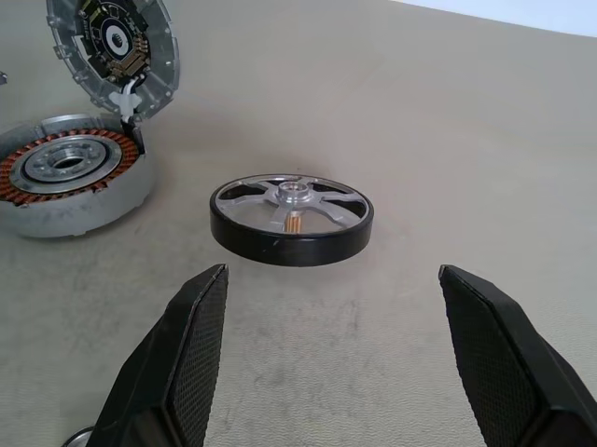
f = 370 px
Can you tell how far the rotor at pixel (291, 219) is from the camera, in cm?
19 centimetres
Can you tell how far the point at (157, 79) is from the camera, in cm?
21 centimetres
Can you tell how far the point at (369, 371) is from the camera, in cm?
16 centimetres
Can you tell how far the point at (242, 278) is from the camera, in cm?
20 centimetres
